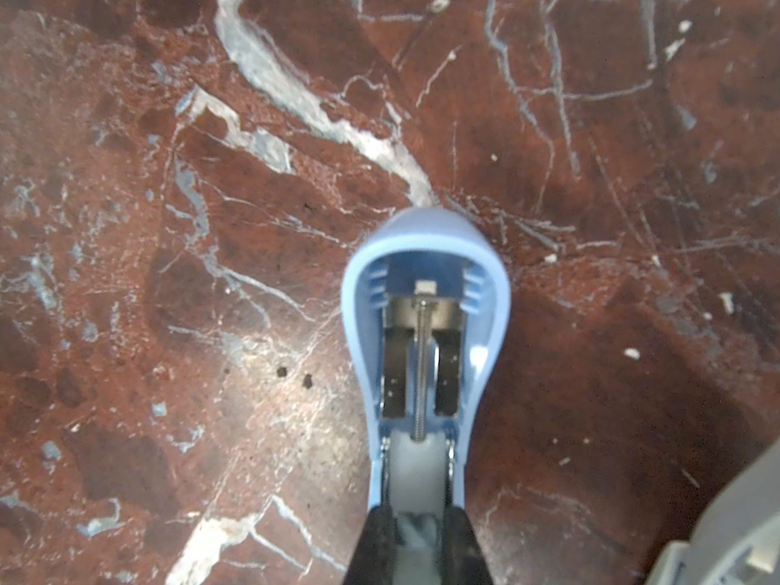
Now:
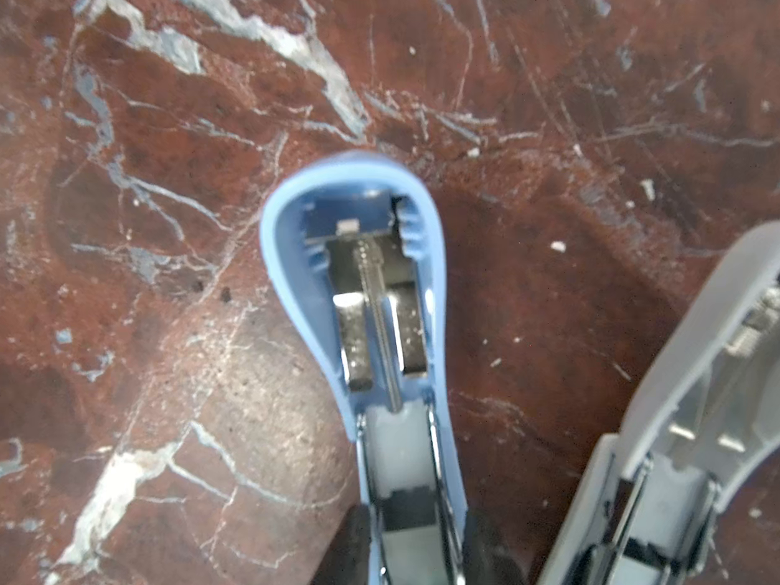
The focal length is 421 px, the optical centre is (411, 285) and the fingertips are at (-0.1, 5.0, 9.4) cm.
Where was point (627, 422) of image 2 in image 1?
[699, 536]
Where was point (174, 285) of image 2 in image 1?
[260, 369]
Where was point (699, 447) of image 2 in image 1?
[775, 577]
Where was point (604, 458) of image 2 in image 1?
[671, 566]
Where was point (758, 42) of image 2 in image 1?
out of view
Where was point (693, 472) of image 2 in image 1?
out of view
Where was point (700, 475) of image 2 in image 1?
out of view
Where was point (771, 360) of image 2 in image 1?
out of view
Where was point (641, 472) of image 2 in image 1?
out of view
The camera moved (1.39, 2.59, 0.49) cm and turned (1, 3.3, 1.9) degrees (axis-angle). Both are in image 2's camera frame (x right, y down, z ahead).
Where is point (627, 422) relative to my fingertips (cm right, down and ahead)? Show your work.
Same point in image 1: (699, 536)
Lens distortion: small
Corrected for the turn = (699, 536) rotated by (-1, -3.3, -1.9) degrees = (675, 527)
Shift in y = 527 - 422 = 105 px
Pixels from centre = 527 - 285 = 242 px
Depth = (focal length · move down - pixels from centre · move ahead) / shift = (421 · 2.59 - 242 · 0.49) / 105 = (1090.39 - 118.58) / 105 = 971.81 / 105 = 9.3 cm
Right of the camera ≈ 4.8 cm
Down from the camera ≈ 2.8 cm
From the fingertips = (right, down, depth) - fingertips = (4.8, 2.8, 9.3) - (-0.1, 5.0, 9.4) = (4.9, -2.2, -0.1) cm
Between the fingers? no
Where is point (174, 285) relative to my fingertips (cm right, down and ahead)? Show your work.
Same point in image 1: (260, 369)
Lens distortion: small
Corrected for the turn = (260, 369) rotated by (-1, -3.3, -1.9) degrees = (234, 384)
Shift in y = 384 - 285 = 99 px
Pixels from centre = 384 - 285 = 99 px
Depth = (focal length · move down - pixels from centre · move ahead) / shift = (421 · 2.59 - 99 · 0.49) / 99 = (1090.39 - 48.51) / 99 = 1041.88 / 99 = 10.5 cm
Right of the camera = (x - centre x) · depth / focal length = (174 - 411) · 10.5 / 421 = -5.9 cm
Down from the camera = (y - centre y) · depth / focal length = (285 - 285) · 10.5 / 421 = 0.0 cm
From the fingertips = (right, down, depth) - fingertips = (-5.9, 0.0, 10.5) - (-0.1, 5.0, 9.4) = (-5.8, -5.0, 1.1) cm
Between the fingers? no
